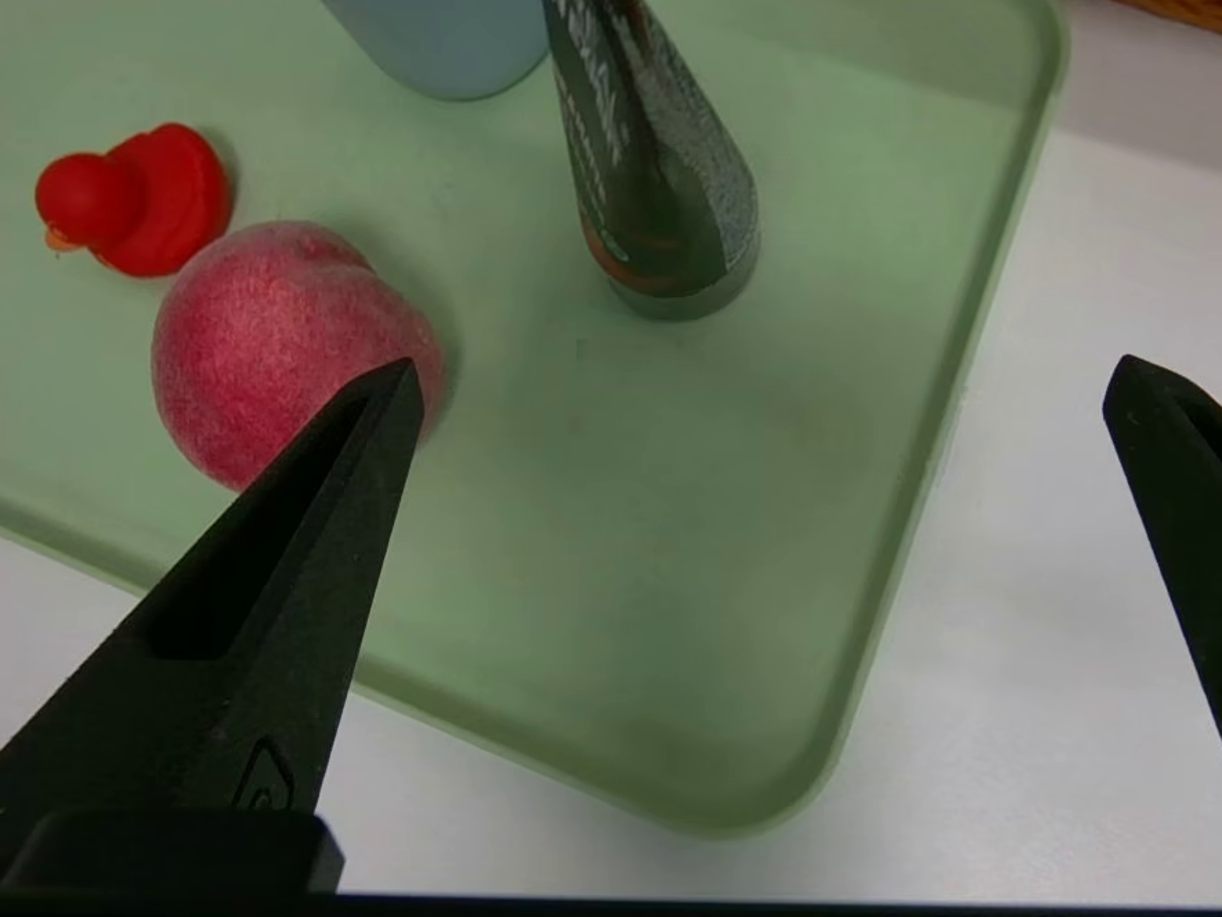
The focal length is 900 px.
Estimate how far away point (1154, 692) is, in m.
0.241
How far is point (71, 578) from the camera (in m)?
0.281
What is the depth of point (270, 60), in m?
0.305
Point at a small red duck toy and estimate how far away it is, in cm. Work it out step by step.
Location: (132, 202)
Opposite edges: (116, 146), (158, 276)
Apparent span = √((158 - 116)² + (276 - 146)²) = 137 px
Actual span ≈ 4.2 cm
Depth = focal length × actual span / apparent span = 900 × 4.2 / 137 = 27.6 cm
